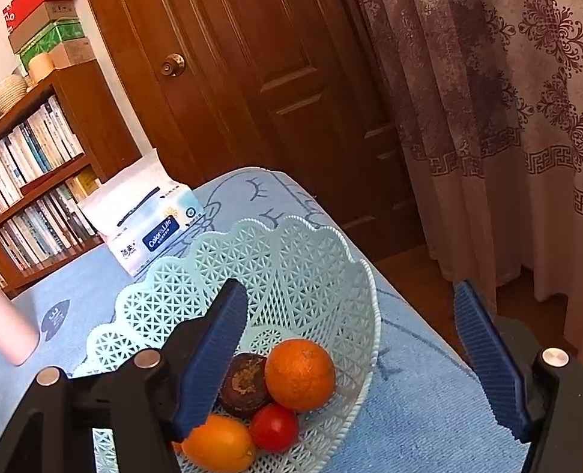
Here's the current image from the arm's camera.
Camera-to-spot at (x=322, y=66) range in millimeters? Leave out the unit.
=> 1014
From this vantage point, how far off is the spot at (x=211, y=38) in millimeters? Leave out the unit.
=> 973
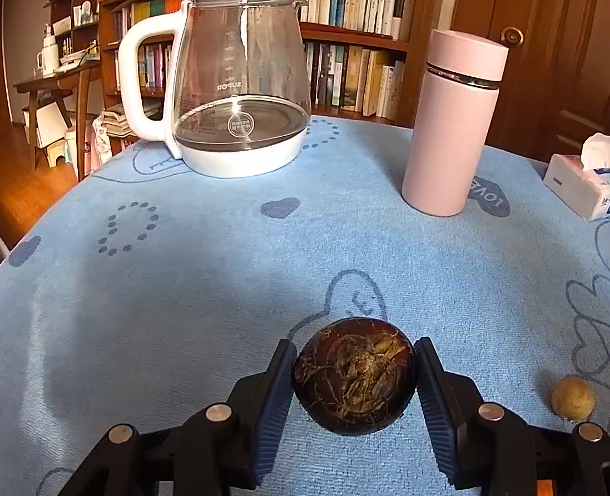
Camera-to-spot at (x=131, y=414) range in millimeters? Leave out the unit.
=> 148
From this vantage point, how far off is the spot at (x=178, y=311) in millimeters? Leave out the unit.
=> 200
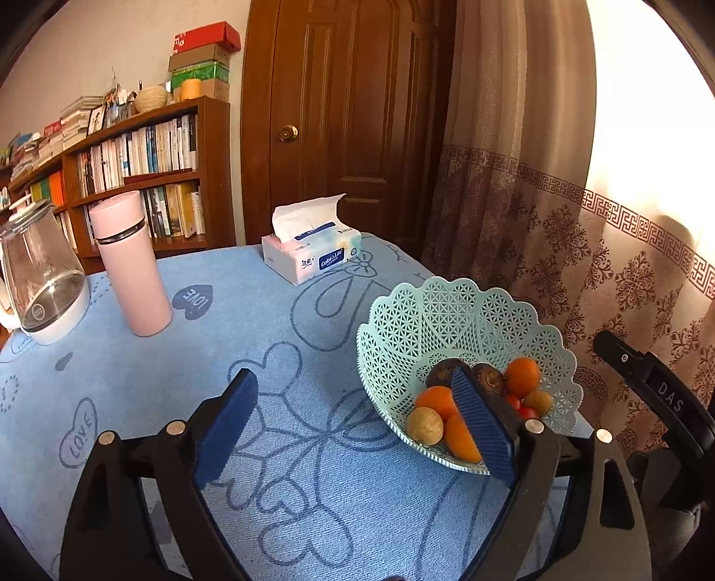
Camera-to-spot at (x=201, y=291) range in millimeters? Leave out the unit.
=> 340
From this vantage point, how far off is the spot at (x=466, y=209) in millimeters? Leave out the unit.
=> 761
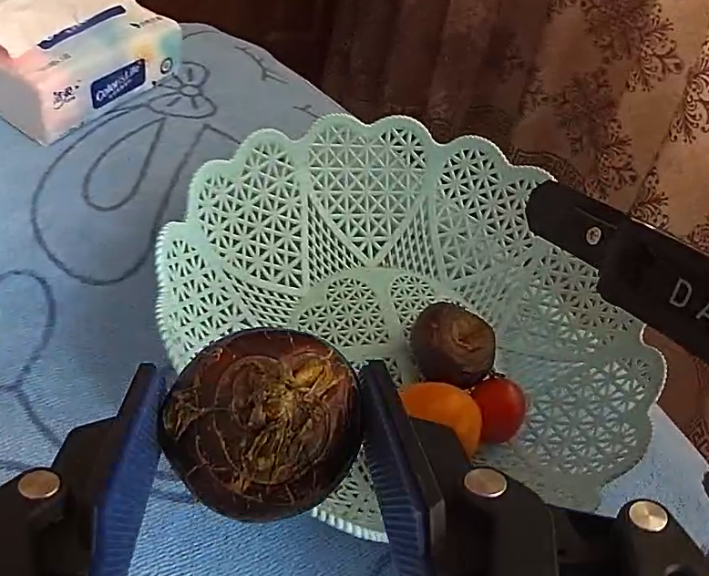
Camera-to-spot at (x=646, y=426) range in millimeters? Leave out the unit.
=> 193
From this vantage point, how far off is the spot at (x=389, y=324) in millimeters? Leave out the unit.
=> 265
